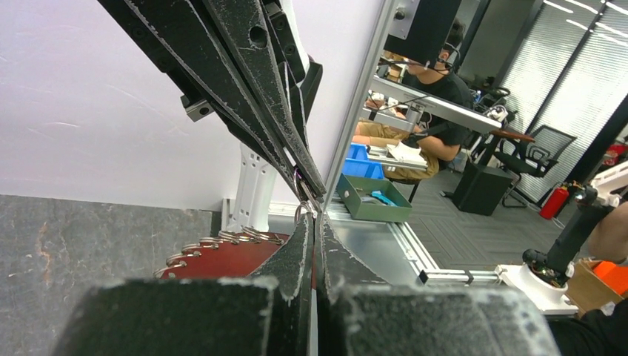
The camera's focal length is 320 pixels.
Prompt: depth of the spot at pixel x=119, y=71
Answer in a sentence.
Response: The distance between the lens and the spot at pixel x=119, y=71 is 68.2 cm.

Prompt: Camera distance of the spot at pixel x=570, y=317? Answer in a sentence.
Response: The range from the camera to the spot at pixel x=570, y=317 is 85.0 cm.

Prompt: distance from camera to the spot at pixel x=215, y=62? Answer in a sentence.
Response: The scene depth at the spot at pixel x=215, y=62 is 14.1 cm.

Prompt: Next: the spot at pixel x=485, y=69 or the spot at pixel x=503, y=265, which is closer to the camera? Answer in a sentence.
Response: Comparing the spot at pixel x=485, y=69 with the spot at pixel x=503, y=265, the nearer to the camera is the spot at pixel x=503, y=265.

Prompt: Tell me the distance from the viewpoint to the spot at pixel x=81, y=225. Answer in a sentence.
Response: Seen from the camera, the spot at pixel x=81, y=225 lies at a depth of 69.3 cm.

